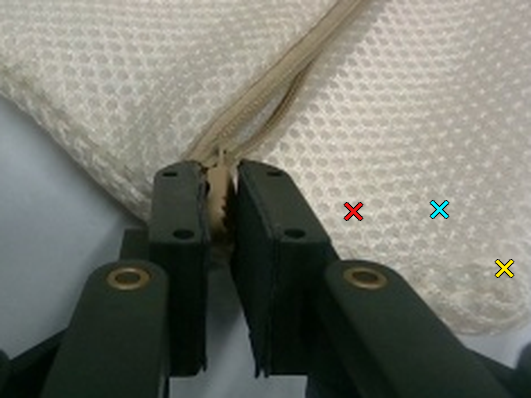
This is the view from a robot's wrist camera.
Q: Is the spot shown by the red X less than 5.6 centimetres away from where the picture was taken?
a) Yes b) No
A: b
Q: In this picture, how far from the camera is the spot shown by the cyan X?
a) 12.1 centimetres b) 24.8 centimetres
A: a
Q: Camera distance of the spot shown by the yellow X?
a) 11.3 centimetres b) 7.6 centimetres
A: a
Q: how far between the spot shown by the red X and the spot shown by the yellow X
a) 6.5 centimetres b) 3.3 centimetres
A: b
